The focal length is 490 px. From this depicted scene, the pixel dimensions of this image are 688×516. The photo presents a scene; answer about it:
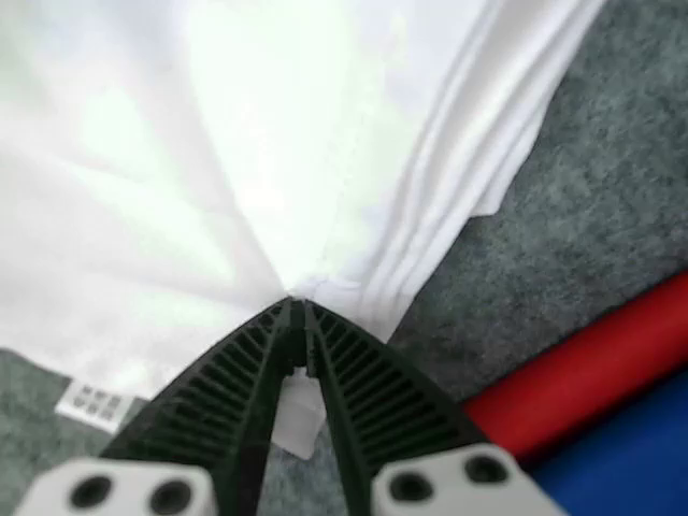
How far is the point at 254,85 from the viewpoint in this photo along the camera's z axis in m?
0.109

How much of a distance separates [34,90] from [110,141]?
0.019 metres

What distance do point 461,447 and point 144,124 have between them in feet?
0.311

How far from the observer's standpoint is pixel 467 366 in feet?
0.449

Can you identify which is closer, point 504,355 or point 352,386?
point 352,386

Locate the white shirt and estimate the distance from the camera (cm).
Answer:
(216, 161), 11.5 cm

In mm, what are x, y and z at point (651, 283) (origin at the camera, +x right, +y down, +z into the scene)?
(82, 8, 128)

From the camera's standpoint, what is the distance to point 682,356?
0.120 metres

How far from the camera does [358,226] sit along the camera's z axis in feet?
0.374

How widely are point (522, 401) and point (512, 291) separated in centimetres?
2.8

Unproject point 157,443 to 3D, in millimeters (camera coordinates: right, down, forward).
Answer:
(-31, 33, 84)

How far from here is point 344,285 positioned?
0.391 ft

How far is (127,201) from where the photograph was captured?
0.118 metres

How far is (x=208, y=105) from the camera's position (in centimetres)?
11.1

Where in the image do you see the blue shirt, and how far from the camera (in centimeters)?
[634, 473], 11.0 centimeters

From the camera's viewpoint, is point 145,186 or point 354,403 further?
point 145,186

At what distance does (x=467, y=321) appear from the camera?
0.432 ft

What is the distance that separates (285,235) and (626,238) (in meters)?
0.086

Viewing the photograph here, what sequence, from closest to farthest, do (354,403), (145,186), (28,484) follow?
1. (354,403)
2. (145,186)
3. (28,484)
